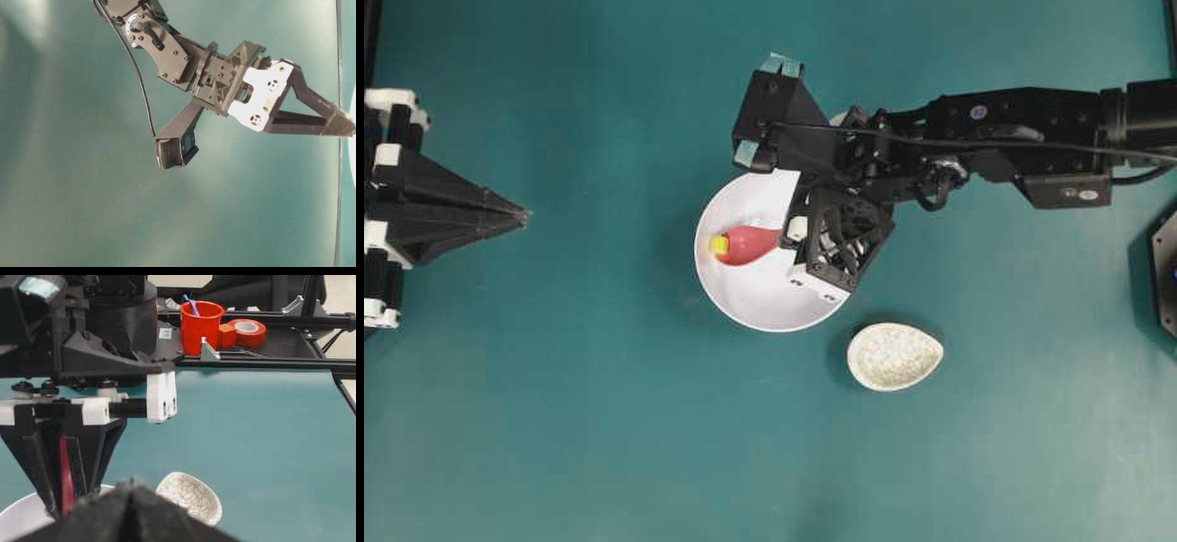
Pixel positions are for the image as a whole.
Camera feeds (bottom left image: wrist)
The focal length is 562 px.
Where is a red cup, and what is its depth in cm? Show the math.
Position in the image: (201, 325)
Edges: (181, 328), (218, 328)
Size in pixels = 218 - 181 = 37 px
Physical size ≈ 5.4 cm
Depth = focal length · physical size / size in pixels = 562 · 5.4 / 37 = 82.0 cm
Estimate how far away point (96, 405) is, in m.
0.316
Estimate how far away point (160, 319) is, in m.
0.904
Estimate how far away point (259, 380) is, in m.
0.762
